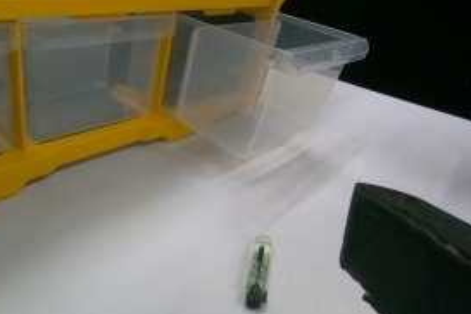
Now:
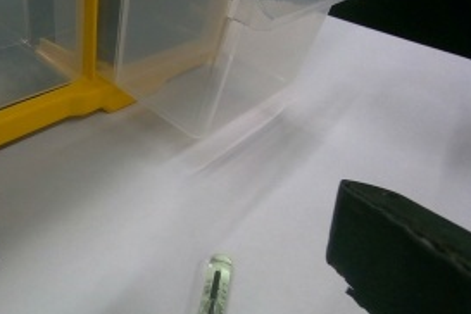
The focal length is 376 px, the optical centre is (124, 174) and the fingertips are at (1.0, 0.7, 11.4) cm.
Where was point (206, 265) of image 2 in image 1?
[252, 244]
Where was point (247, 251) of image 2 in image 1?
[283, 240]
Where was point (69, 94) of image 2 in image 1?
[141, 123]
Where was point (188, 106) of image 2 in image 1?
[236, 132]
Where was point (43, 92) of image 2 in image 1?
[123, 120]
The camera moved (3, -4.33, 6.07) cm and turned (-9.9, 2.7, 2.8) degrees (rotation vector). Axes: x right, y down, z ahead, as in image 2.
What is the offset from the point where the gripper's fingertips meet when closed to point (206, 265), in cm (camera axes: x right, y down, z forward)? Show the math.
Same point in image 1: (252, 244)
Lens distortion: small
Without the rotation = (252, 244) rotated by (9.9, -2.7, -2.8) degrees = (232, 172)
Parallax in y = 172 - 265 = -93 px
Pixels from centre = 172 - 174 = -2 px
Depth = (focal length × move down - pixels from centre × move ahead) / parallax = (376 × (-4.33) - (-2) × 6.07) / (-93) = (-1628.08 - (-12.14)) / (-93) = -1615.94 / (-93) = 17.4 cm
Right of the camera = (x - centre x) × depth / focal length = (206 - 124) × 17.4 / 376 = 3.8 cm
Down from the camera = (y - centre y) × depth / focal length = (265 - 174) × 17.4 / 376 = 4.2 cm
From the fingertips = (right, down, depth) - fingertips = (3.8, 4.2, 17.4) - (1.0, 0.7, 11.4) = (2.8, 3.5, 6.0) cm
Would closing now pinch that exact spot? no
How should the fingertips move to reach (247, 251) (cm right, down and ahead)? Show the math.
Same point in image 1: (283, 240)
Lens distortion: small
Without the rotation = (283, 240) rotated by (9.9, -2.7, -2.8) degrees = (262, 167)
Parallax in y = 167 - 251 = -84 px
Pixels from centre = 167 - 174 = -7 px
Depth = (focal length × move down - pixels from centre × move ahead) / parallax = (376 × (-4.33) - (-7) × 6.07) / (-84) = (-1628.08 - (-42.49)) / (-84) = -1585.59 / (-84) = 18.9 cm
Right of the camera = (x - centre x) × depth / focal length = (247 - 124) × 18.9 / 376 = 6.2 cm
Down from the camera = (y - centre y) × depth / focal length = (251 - 174) × 18.9 / 376 = 3.9 cm
From the fingertips = (right, down, depth) - fingertips = (6.2, 3.9, 18.9) - (1.0, 0.7, 11.4) = (5.2, 3.2, 7.5) cm
Would closing now pinch that exact spot? no
